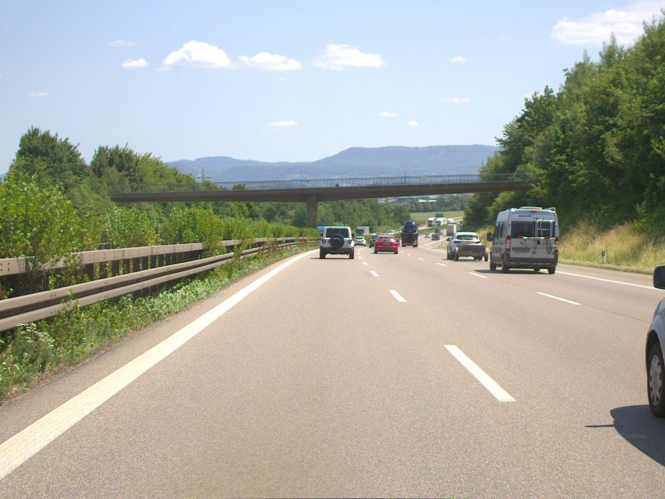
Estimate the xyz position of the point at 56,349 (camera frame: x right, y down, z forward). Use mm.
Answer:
(-2786, 996, 14377)

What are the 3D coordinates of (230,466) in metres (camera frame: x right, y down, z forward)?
(-0.65, 1.36, 9.01)

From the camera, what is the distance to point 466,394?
13144mm

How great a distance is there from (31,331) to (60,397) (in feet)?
7.16

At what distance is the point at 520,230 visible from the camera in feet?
174

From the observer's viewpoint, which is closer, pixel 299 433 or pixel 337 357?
pixel 299 433

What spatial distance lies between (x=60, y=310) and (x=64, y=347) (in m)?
2.20

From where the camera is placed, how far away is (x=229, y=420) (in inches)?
440

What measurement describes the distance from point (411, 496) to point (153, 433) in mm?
3058

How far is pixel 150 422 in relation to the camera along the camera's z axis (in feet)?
35.9

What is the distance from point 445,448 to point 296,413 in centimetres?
212

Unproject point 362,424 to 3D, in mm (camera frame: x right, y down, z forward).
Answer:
(234, 1344, 11013)

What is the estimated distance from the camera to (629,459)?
31.0ft

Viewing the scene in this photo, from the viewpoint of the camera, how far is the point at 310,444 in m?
9.91

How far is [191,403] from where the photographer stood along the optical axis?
1221 cm

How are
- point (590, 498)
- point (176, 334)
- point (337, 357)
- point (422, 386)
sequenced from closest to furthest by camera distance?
point (590, 498) < point (422, 386) < point (337, 357) < point (176, 334)

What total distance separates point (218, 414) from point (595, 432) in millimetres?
3011

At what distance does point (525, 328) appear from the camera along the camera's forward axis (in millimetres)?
22146

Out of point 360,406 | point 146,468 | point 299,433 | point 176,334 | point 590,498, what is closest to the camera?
point 590,498

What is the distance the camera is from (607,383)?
14.2m

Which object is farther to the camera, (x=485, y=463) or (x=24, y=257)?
(x=24, y=257)

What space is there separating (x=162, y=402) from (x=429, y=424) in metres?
2.47

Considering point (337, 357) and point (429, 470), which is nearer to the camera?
point (429, 470)
